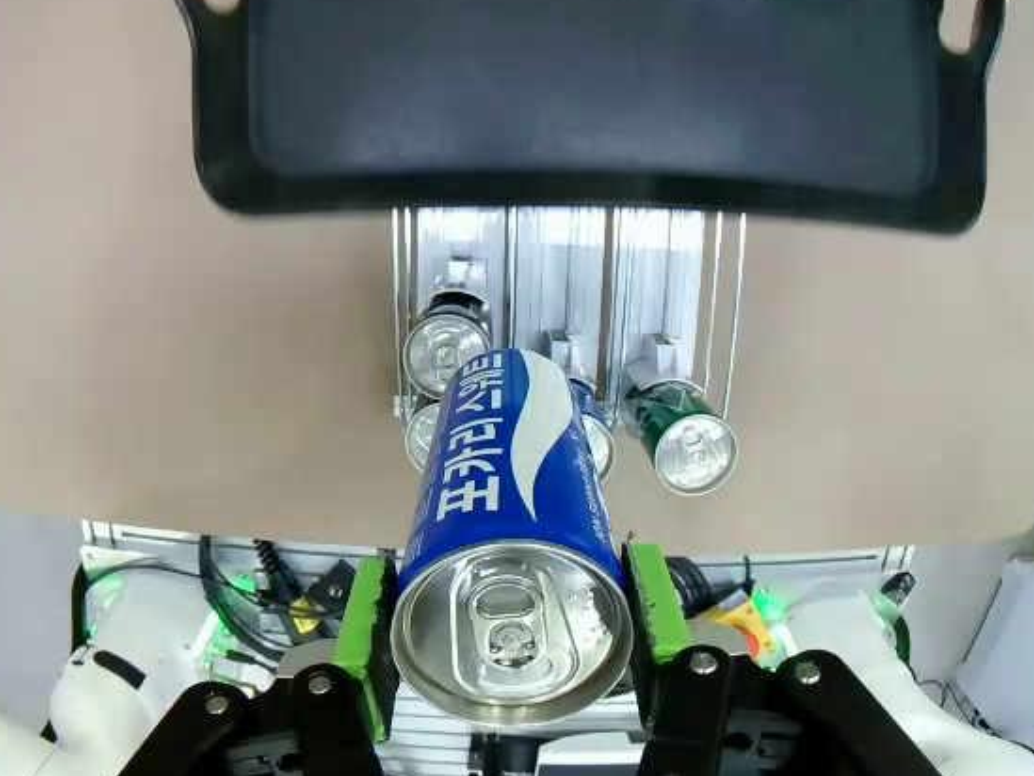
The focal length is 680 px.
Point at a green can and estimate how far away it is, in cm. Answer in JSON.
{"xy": [692, 449], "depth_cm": 39.0}
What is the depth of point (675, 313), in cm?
49.9
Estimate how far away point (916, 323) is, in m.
0.49
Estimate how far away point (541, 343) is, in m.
0.51
